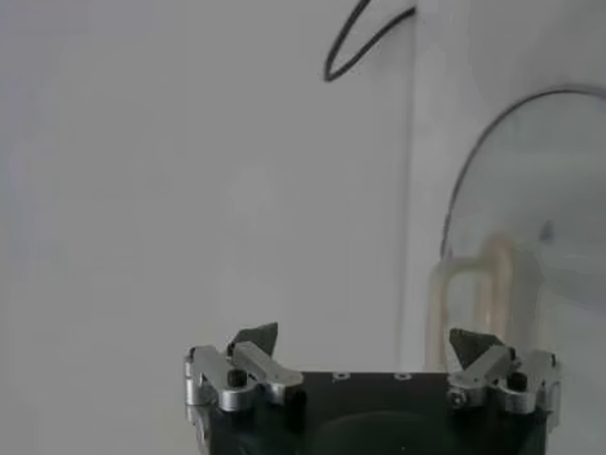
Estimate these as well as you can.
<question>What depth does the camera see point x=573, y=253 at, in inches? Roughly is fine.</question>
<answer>approx. 8 in</answer>
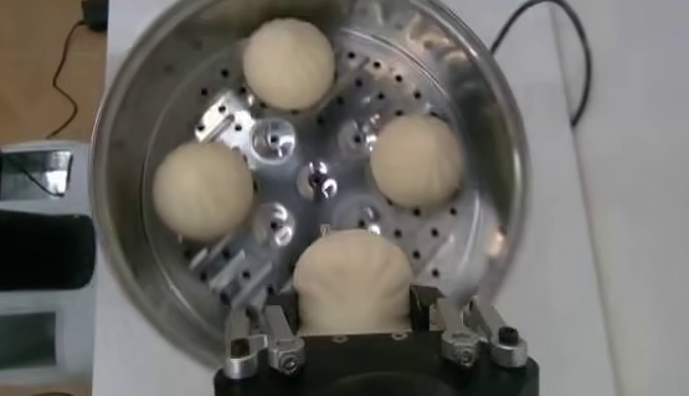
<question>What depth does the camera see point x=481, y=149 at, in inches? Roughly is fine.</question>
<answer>approx. 13 in</answer>
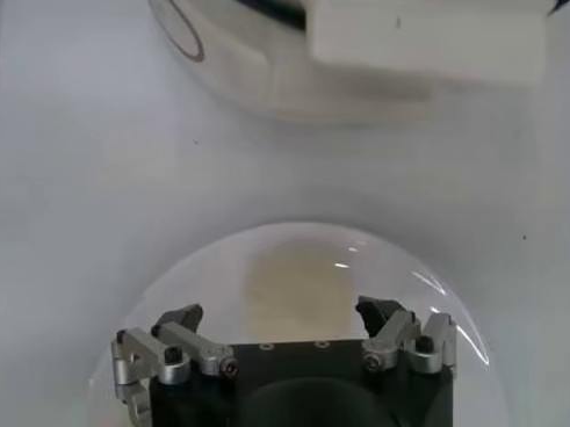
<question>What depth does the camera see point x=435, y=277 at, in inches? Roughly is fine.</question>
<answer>approx. 12 in</answer>
